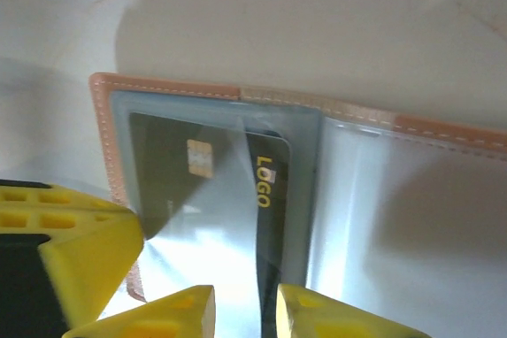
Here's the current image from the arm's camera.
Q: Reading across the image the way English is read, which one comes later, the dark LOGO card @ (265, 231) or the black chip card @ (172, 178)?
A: the dark LOGO card
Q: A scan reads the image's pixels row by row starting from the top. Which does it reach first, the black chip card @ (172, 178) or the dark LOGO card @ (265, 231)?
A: the black chip card
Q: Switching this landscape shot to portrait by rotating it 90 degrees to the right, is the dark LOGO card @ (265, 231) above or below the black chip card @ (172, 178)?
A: below
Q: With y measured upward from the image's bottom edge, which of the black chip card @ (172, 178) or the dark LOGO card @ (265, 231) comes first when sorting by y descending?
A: the black chip card
